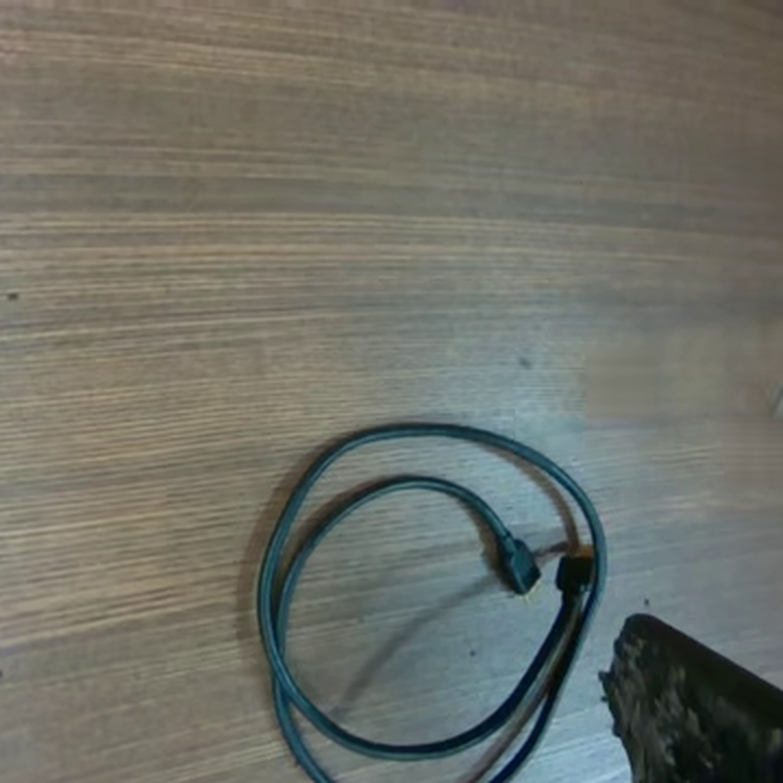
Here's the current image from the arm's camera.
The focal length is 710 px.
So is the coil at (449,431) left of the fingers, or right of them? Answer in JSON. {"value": "right"}
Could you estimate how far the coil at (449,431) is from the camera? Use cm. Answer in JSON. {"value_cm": 31.0}
